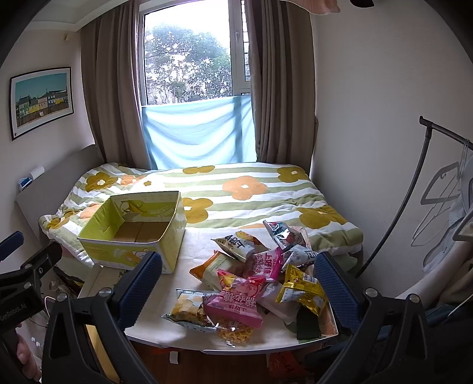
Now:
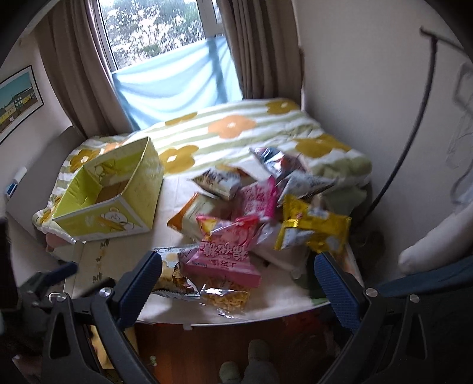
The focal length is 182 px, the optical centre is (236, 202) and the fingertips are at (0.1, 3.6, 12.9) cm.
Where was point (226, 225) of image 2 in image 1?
[242, 281]
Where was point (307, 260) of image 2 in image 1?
[297, 312]
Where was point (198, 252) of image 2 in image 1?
[218, 298]
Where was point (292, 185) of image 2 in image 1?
[293, 257]
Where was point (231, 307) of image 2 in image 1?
[237, 340]
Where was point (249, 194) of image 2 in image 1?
[260, 259]
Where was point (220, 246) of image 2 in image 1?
[236, 295]
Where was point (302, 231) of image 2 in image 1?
[297, 291]
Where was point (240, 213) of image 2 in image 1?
[251, 272]
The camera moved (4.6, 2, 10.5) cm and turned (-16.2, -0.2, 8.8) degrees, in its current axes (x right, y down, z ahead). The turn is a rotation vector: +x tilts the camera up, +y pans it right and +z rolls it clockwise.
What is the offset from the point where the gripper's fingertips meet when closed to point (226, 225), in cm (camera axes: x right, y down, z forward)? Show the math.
Match in image 1: (242, 281)
Lens distortion: small
Without the rotation = (242, 281) rotated by (16.2, 0.2, -8.8) degrees = (250, 224)
Disparity in x = 250 − 226 = 24 px
Pixels from centre = 250 − 236 = 14 px
Depth = (focal length × move right − pixels from centre × move ahead) ÷ disparity = (182 × 4.6 − 14 × 10.5) ÷ 24 = (837.2 − 147) ÷ 24 = 690.2 ÷ 24 = 28.8 cm
Right of the camera ≈ -1.6 cm
Down from the camera ≈ 3.8 cm
Offset = (right, down, depth) − fingertips = (-1.6, 3.8, 28.8) − (0.1, 3.6, 12.9) = (-1.7, 0.2, 15.9) cm
Between the fingers? no
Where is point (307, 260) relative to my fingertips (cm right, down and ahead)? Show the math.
Match in image 1: (297, 312)
Lens distortion: too large to triangulate
Depth ≈ 28.0 cm
Right of the camera ≈ 11.8 cm
Down from the camera ≈ 9.8 cm
Offset = (right, down, depth) − fingertips = (11.8, 9.8, 28.0) − (0.1, 3.6, 12.9) = (11.7, 6.2, 15.1) cm
Between the fingers? no
